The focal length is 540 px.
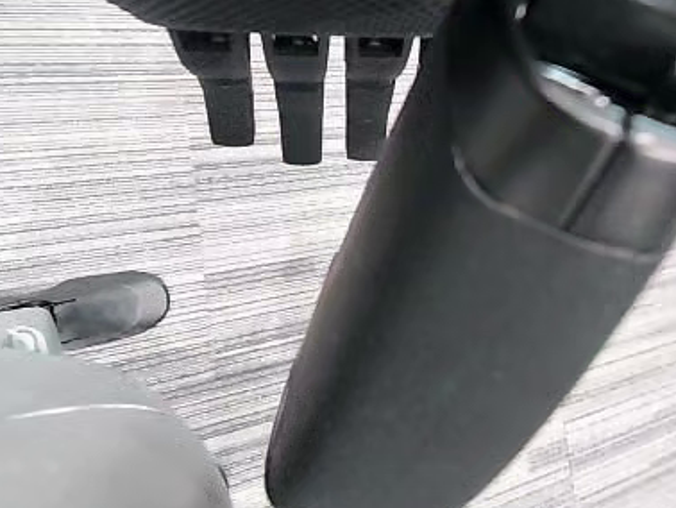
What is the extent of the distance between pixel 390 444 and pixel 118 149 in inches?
21.85

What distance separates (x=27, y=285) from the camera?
0.542m

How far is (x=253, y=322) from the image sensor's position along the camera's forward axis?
60.6 centimetres

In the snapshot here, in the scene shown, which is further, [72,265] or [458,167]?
[72,265]

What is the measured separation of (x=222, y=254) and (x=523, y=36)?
0.560 meters

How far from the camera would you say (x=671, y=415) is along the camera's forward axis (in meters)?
0.831

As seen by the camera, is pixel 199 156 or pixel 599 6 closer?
pixel 599 6

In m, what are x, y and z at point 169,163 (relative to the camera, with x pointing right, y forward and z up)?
(-0.180, 0.574, 0.097)

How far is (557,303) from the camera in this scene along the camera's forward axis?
0.057m

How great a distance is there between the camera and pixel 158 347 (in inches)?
22.82

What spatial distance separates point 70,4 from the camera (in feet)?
1.763

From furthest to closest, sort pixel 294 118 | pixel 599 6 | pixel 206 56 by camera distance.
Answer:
pixel 294 118
pixel 206 56
pixel 599 6

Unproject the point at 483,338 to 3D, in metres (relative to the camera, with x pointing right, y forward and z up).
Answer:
(0.016, 0.061, -0.009)

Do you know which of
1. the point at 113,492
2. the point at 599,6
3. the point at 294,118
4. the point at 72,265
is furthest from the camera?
the point at 72,265

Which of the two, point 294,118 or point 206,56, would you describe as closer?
point 206,56

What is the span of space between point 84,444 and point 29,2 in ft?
1.895

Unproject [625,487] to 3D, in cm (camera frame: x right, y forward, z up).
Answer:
(41.4, 80.8, -33.4)

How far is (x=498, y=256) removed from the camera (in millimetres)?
55

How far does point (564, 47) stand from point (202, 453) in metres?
0.100

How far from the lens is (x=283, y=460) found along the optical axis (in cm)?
8.9

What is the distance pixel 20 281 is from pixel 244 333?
0.741ft

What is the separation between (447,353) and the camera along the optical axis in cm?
6.3

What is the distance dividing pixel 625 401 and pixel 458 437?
85.6 cm
